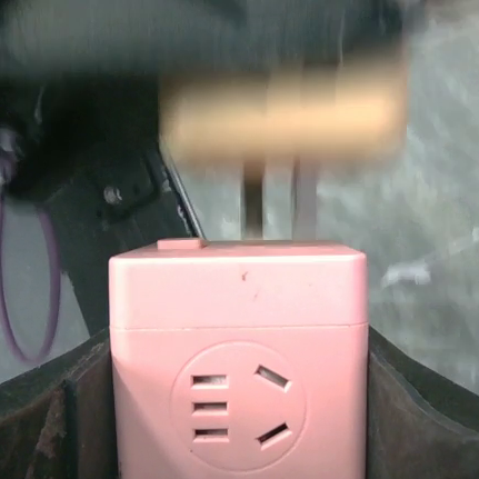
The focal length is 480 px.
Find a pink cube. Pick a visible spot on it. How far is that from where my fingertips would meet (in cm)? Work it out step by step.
Where the fingertips would meet: pixel (245, 325), depth ~ 14.9 cm
Pink cube: pixel (238, 379), depth ~ 10.8 cm
Ahead = object depth - fingertip depth = 10.8 - 14.9 = -4.1 cm
Right of the fingertips ~ 0.0 cm
Down from the fingertips ~ 0.7 cm
Total distance = sqrt(ahead**2 + right**2 + down**2) = sqrt((-4.1)**2 + 0.0**2 + 0.7**2) = 4.2 cm
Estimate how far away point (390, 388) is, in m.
0.094
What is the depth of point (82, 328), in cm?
40.4
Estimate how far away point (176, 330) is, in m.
0.106
